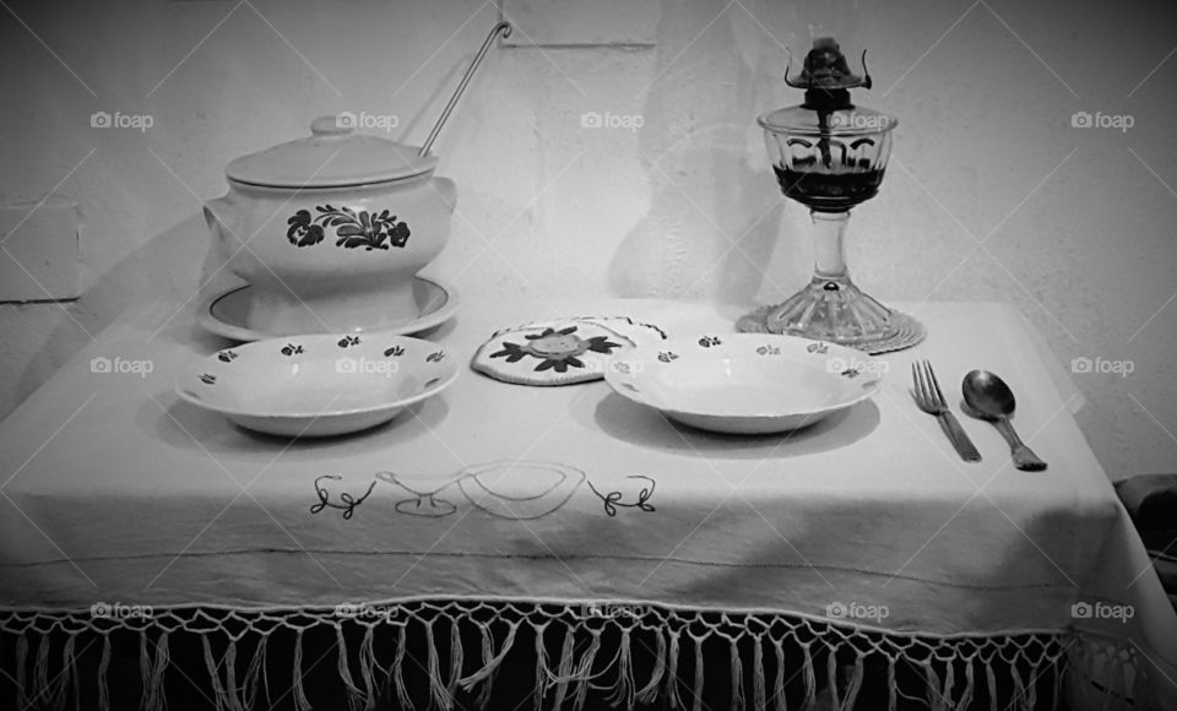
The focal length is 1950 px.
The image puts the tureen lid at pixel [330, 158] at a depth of 1.72 metres.
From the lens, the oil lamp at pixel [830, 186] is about 1.76 metres away.
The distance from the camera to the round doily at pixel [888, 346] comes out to 1.73 metres.
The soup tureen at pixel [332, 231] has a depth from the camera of 1.69 metres.
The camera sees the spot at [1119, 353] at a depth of 1.99 metres.
